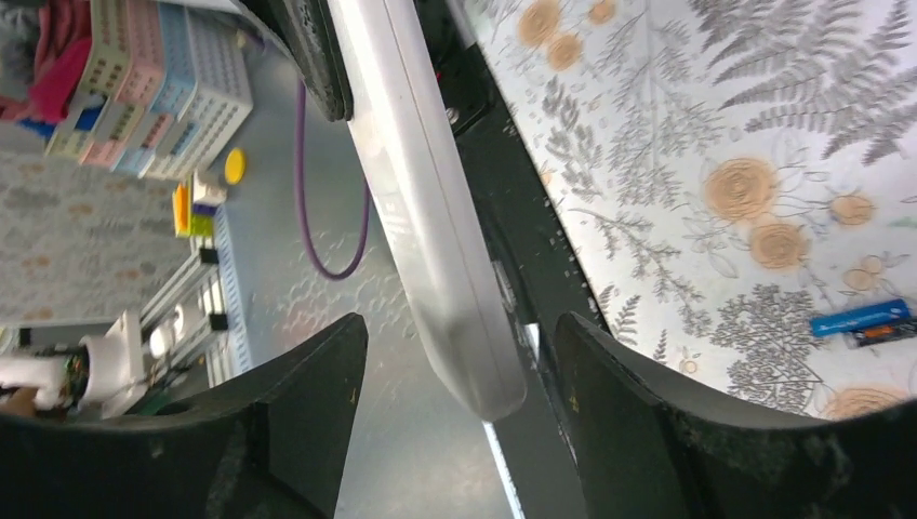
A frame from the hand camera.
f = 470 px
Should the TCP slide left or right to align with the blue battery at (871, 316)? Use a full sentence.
Relative to my fingers, the blue battery at (871, 316) is on my right.

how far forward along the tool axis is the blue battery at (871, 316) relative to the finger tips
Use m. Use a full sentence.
In the pointing direction, the distance still to close between the jaws and the blue battery at (871, 316) is 0.053 m.

